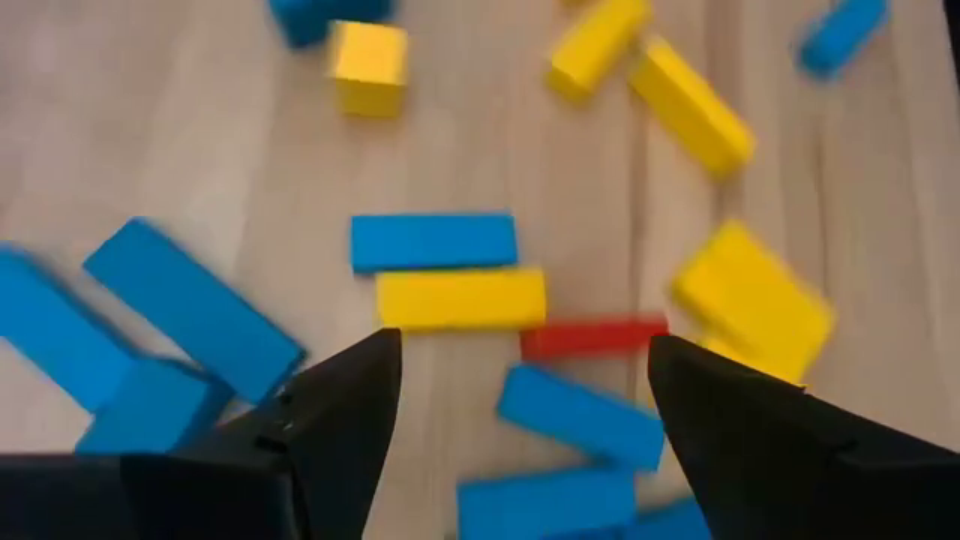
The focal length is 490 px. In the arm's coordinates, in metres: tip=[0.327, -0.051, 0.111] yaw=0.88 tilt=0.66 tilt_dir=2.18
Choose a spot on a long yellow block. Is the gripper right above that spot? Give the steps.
Long yellow block: at (594, 44)
Going straight down, the gripper lands at: (455, 388)
Error right in the picture ≈ 0.070 m
Error up in the picture ≈ 0.179 m
Picture right, in the arm's axes = (cos(yaw), sin(yaw)) = (cos(0.88), sin(0.88)) = (0.637, 0.771)
Picture up, in the arm's axes = (-sin(yaw), cos(yaw)) = (-0.771, 0.637)
Move = error right * picture right + error up * picture up = 0.070 * (0.637, 0.771) + 0.179 * (-0.771, 0.637) = (-0.093, 0.168) m
New position = tip + move = (0.327, -0.051) + (-0.093, 0.168) = (0.234, 0.117) m
Distance to move = sqrt((-0.093)^2 + 0.168^2) = 0.192 m
Lined up (within 0.02 m)? 0.192 >= 0.02, so no
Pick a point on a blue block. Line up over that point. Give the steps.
Blue block: at (141, 267)
Going straight down, the gripper lands at: (455, 388)
Error right in the picture ≈ -0.132 m
Error up in the picture ≈ 0.045 m
Picture right, in the arm's axes = (cos(yaw), sin(yaw)) = (cos(0.88), sin(0.88)) = (0.637, 0.771)
Picture up, in the arm's axes = (-sin(yaw), cos(yaw)) = (-0.771, 0.637)
Move = error right * picture right + error up * picture up = -0.132 * (0.637, 0.771) + 0.045 * (-0.771, 0.637) = (-0.119, -0.073) m
New position = tip + move = (0.327, -0.051) + (-0.119, -0.073) = (0.208, -0.124) m
Distance to move = sqrt((-0.119)^2 + (-0.073)^2) = 0.140 m
Lined up before moving (within 0.02 m)? 0.140 >= 0.02, so no
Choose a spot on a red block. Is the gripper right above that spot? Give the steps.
Red block: at (567, 338)
Going straight down, the gripper lands at: (455, 388)
Error right in the picture ≈ 0.045 m
Error up in the picture ≈ 0.021 m
Picture right, in the arm's axes = (cos(yaw), sin(yaw)) = (cos(0.88), sin(0.88)) = (0.637, 0.771)
Picture up, in the arm's axes = (-sin(yaw), cos(yaw)) = (-0.771, 0.637)
Move = error right * picture right + error up * picture up = 0.045 * (0.637, 0.771) + 0.021 * (-0.771, 0.637) = (0.012, 0.048) m
New position = tip + move = (0.327, -0.051) + (0.012, 0.048) = (0.339, -0.003) m
Distance to move = sqrt(0.012^2 + 0.048^2) = 0.049 m
Lined up (within 0.02 m)? 0.049 >= 0.02, so no
